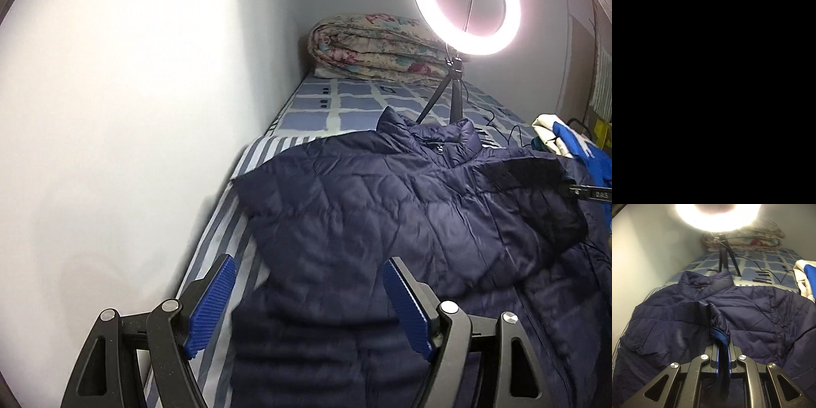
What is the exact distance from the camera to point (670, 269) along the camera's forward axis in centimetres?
62.3

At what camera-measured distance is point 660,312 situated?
0.894ft

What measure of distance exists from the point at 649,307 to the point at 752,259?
1.986 ft

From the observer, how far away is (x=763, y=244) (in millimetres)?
641

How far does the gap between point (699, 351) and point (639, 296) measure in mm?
499

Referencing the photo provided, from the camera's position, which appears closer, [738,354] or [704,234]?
[738,354]

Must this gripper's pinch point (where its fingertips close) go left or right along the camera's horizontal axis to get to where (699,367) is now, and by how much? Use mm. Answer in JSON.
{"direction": "left", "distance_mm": 22}

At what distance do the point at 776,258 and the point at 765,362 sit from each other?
26.63 inches

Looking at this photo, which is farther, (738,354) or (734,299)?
(734,299)

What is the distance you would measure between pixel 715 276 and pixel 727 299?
9.8 cm

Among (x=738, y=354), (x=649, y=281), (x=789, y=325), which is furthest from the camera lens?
(x=649, y=281)

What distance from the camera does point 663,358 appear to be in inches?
6.31

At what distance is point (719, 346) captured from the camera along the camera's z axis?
0.277 ft

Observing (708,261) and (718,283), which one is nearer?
(718,283)

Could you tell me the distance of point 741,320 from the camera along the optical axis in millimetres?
189

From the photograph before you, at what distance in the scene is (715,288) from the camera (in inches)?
10.97

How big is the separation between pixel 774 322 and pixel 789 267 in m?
0.472

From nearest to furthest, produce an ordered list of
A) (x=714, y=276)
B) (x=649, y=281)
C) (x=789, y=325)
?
(x=789, y=325) → (x=714, y=276) → (x=649, y=281)

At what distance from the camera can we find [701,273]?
46.3 cm

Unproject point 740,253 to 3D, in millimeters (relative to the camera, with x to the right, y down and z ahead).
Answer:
(191, -406, 642)

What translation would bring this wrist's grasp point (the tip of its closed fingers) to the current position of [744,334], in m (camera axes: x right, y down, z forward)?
(0.045, 0.007, 0.040)

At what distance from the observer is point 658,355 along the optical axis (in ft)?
0.555

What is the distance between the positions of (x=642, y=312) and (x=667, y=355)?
22.9 centimetres

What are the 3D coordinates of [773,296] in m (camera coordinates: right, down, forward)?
(0.142, -0.026, 0.199)

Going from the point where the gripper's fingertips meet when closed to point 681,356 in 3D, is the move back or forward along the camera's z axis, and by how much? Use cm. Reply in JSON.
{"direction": "forward", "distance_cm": 3.3}

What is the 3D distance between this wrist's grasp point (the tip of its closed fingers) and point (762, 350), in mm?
76

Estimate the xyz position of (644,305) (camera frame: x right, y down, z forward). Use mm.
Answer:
(-292, -9, 323)
